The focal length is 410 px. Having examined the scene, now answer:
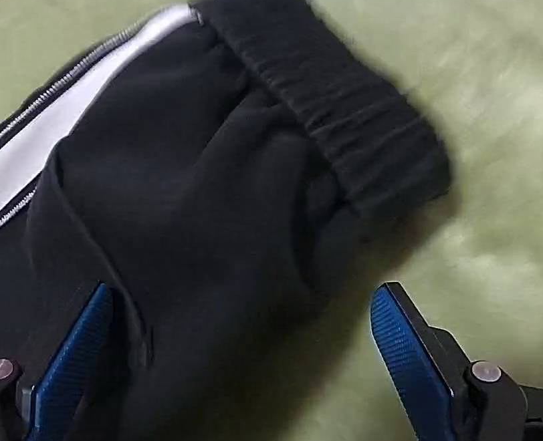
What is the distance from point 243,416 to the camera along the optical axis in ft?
0.485

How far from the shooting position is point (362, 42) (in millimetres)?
227

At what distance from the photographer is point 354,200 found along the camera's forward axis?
0.129 m

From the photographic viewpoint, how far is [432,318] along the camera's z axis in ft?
0.484

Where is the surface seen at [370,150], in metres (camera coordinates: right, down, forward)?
(0.033, -0.023, 0.135)

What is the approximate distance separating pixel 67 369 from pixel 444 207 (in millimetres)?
153

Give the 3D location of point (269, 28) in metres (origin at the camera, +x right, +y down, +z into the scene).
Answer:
(0.000, -0.082, 0.163)

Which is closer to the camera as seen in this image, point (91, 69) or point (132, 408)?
point (132, 408)

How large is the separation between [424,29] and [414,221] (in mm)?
130

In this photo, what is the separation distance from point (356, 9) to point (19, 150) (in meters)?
0.228

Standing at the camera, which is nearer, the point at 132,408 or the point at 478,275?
the point at 132,408

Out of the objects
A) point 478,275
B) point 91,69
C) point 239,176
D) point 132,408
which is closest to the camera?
point 132,408

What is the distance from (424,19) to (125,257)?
0.221 metres

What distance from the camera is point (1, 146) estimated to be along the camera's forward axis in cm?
20.1

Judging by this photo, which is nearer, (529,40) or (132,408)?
(132,408)

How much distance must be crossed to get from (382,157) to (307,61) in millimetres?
48

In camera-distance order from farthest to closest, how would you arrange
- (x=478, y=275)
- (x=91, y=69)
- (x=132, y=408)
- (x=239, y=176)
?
(x=91, y=69) > (x=478, y=275) > (x=239, y=176) > (x=132, y=408)

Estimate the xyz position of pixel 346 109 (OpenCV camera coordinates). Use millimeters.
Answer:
(27, -38, 140)

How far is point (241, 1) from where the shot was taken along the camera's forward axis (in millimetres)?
173

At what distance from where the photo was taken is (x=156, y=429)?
107 millimetres

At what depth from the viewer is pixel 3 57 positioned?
0.396 m

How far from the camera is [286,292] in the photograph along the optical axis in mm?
120

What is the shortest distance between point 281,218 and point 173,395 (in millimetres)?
61
